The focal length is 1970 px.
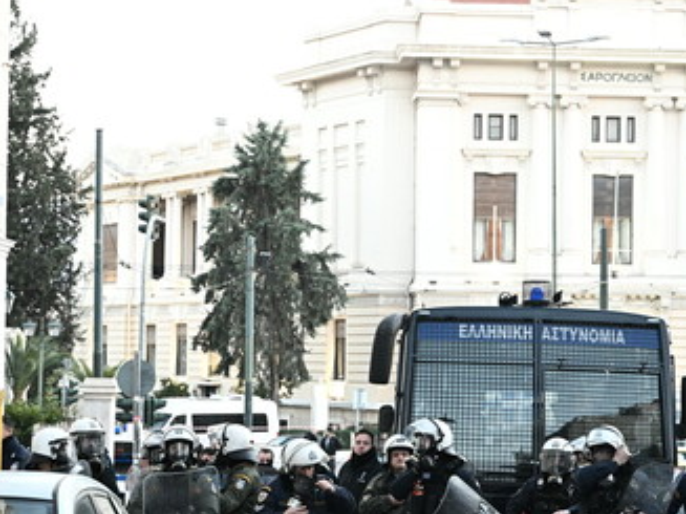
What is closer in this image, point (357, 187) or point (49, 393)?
point (49, 393)

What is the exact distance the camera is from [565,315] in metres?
17.0

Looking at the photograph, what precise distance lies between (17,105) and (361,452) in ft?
87.5

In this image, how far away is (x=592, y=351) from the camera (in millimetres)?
16939

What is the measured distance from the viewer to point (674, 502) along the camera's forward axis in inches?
558

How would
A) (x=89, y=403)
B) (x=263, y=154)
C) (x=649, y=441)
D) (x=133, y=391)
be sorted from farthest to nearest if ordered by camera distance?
(x=263, y=154) > (x=89, y=403) > (x=133, y=391) > (x=649, y=441)

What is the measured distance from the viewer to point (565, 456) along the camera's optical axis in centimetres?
1547

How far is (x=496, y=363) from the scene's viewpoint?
664 inches

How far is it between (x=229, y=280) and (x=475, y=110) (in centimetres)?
1249

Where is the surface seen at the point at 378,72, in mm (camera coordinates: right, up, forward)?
(1353, 6990, 74788)

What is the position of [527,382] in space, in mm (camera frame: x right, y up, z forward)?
(1575, -1073, 16752)

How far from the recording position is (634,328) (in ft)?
56.2

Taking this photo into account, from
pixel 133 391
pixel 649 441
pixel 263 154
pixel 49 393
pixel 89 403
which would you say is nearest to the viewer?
pixel 649 441

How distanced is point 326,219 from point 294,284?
8.85 metres

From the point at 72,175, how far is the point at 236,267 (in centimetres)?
2450

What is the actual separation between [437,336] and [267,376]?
2081 inches

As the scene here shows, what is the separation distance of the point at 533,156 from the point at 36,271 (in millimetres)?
33752

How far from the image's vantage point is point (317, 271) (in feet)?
230

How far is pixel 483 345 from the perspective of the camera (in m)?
16.9

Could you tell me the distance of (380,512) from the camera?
47.8 ft

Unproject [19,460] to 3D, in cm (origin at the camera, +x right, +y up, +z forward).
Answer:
(-284, -179, 1733)

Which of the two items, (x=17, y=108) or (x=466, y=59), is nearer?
(x=17, y=108)

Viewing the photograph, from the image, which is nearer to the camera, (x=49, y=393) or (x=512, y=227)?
(x=49, y=393)
